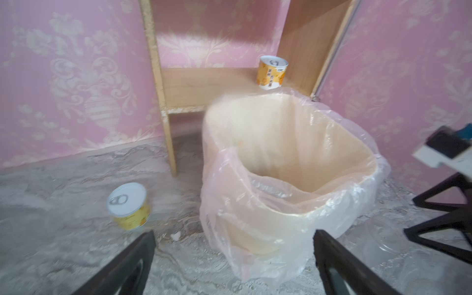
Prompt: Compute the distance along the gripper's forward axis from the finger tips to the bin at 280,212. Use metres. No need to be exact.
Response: 0.05 m or so.

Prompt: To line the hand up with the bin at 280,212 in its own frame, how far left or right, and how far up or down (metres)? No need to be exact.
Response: Move 0.04 m right and 0.03 m down.

